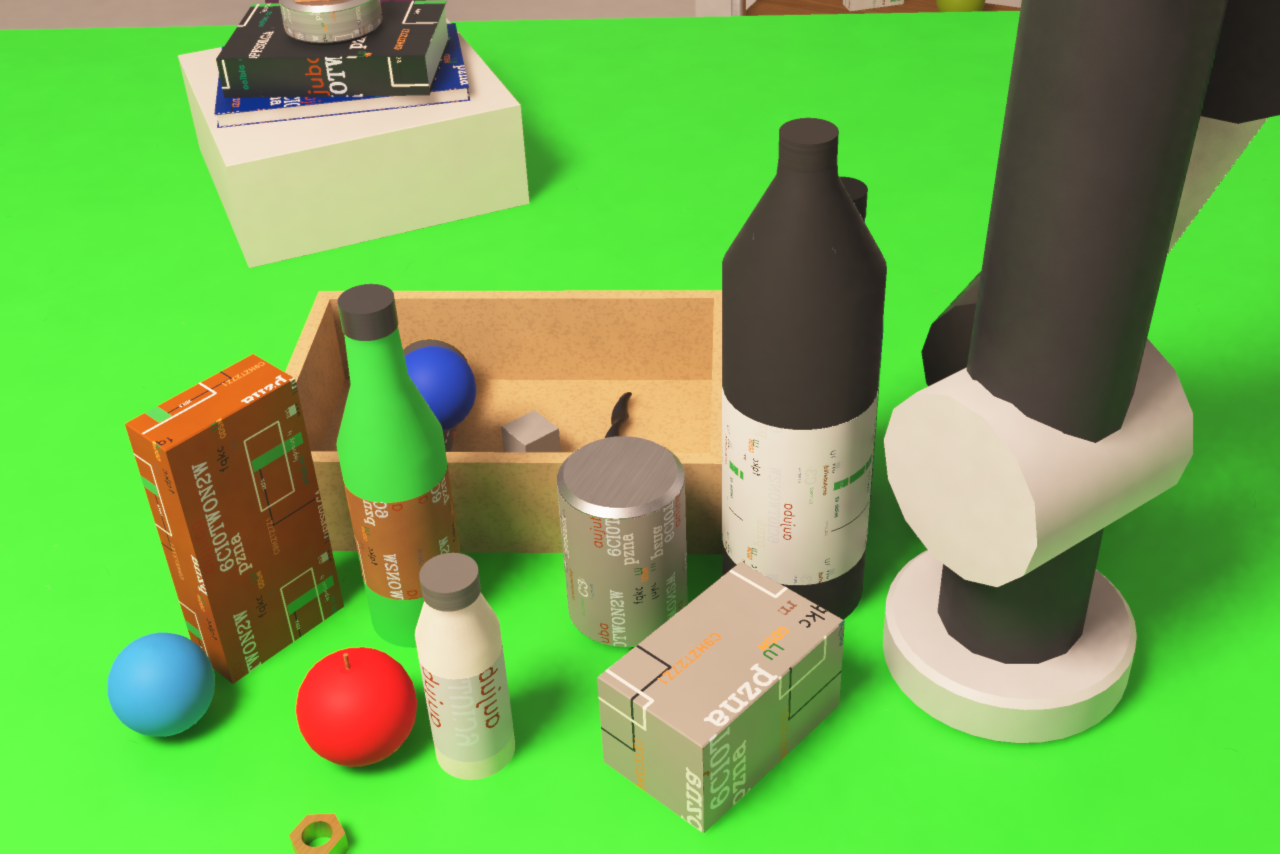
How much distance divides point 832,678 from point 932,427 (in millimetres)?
163

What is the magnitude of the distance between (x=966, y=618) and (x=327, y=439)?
0.482 m

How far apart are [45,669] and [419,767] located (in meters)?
0.251

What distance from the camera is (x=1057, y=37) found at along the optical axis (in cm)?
61.8

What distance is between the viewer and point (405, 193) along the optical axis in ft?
4.227

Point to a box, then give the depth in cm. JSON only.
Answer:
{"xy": [720, 694], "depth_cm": 77.4}

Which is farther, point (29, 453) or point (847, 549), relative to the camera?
point (29, 453)

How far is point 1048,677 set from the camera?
32.33 inches

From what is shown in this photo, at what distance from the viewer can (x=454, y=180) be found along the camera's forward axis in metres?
1.300

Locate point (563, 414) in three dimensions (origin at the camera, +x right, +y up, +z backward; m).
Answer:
(-0.056, 0.009, -1.084)

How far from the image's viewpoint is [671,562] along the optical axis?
86.9 cm

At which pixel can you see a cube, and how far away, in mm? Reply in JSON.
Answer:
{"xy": [531, 434], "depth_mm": 1019}

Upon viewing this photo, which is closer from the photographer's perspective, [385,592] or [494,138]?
[385,592]

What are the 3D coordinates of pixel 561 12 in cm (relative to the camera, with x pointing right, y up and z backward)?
(-19.4, 102.3, -368.0)

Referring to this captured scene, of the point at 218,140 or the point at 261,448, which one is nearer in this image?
the point at 261,448

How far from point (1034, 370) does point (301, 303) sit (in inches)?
27.38

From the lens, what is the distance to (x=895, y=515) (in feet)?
3.237

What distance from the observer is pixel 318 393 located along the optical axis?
1056mm

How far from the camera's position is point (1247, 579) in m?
0.927
